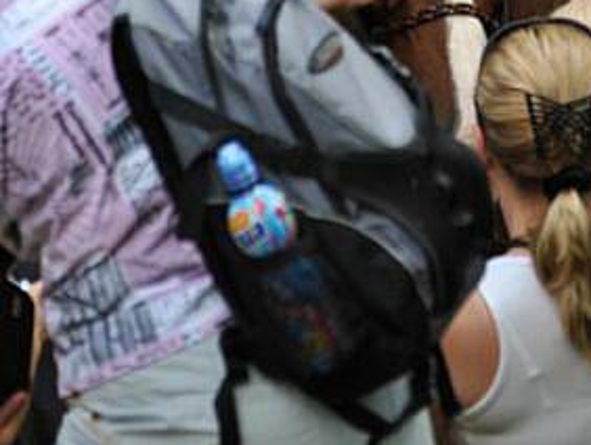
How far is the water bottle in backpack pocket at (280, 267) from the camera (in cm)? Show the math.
Edge pixels: (227, 141), (326, 373)
Real size ≈ 30.6 cm
Size in the image = sqrt((326 - 227)^2 + (373 - 141)^2) = 252 px
Focal length ≈ 4840 px
Depth = focal length * real size / size in the image = 4840 * 30.6 / 252 = 587.7 cm
